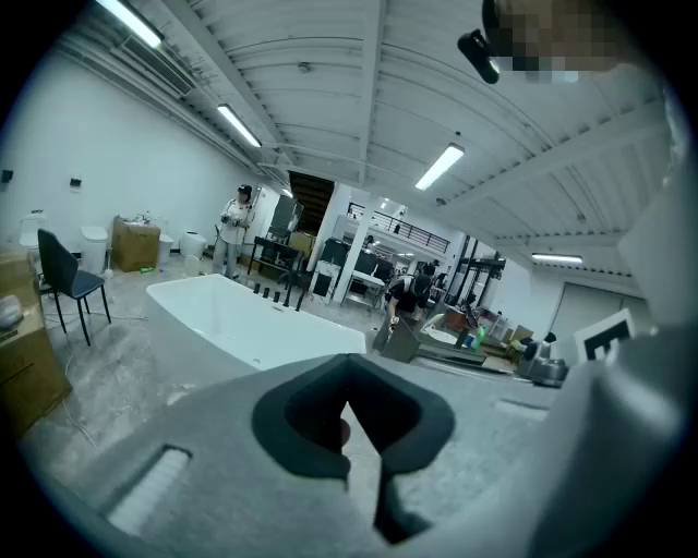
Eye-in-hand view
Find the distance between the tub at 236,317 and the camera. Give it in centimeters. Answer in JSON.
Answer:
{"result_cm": 127.4}
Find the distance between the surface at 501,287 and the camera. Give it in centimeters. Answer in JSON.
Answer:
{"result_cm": 502.5}
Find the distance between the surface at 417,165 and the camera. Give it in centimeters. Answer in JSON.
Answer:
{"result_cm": 233.8}
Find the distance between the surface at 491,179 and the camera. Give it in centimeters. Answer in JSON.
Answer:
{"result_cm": 175.8}
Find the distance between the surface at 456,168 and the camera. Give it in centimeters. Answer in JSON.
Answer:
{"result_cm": 197.7}
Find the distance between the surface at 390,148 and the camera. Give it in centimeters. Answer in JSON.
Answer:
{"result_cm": 215.6}
